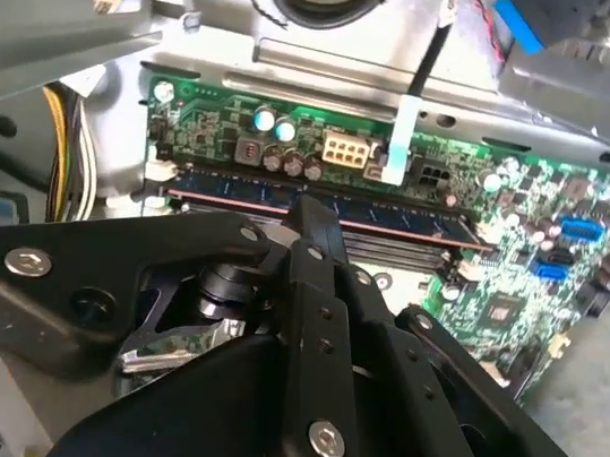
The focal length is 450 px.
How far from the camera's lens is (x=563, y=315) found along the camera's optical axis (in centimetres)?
24.9

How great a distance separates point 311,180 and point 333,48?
0.190 ft

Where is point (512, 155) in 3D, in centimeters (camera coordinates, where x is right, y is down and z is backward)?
(9.4, -3.3, -20.6)

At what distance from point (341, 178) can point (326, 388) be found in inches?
5.59

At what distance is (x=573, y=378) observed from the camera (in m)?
0.25

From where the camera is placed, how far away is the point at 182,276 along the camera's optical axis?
93mm

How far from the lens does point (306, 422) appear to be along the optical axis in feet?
0.20

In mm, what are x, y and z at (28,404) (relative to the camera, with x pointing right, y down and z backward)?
(-38, 24, -59)

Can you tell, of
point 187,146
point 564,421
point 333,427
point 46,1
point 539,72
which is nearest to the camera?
point 333,427

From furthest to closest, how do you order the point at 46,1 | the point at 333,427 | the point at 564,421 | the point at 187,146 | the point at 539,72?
the point at 564,421, the point at 187,146, the point at 539,72, the point at 46,1, the point at 333,427

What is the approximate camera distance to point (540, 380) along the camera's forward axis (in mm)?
275

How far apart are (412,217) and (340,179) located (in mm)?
36

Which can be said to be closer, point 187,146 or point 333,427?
point 333,427

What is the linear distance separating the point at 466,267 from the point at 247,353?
0.518 ft

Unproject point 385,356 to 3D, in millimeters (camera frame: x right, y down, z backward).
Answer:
(16, 26, -89)

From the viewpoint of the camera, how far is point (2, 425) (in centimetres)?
6.3

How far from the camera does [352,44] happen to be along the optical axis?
7.67 inches

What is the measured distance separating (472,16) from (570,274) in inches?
5.61

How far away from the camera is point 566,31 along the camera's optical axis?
136mm

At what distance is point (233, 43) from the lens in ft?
0.60

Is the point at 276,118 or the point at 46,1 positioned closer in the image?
the point at 46,1

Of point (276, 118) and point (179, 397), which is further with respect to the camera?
point (276, 118)

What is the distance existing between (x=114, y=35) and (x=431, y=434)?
13.4 centimetres
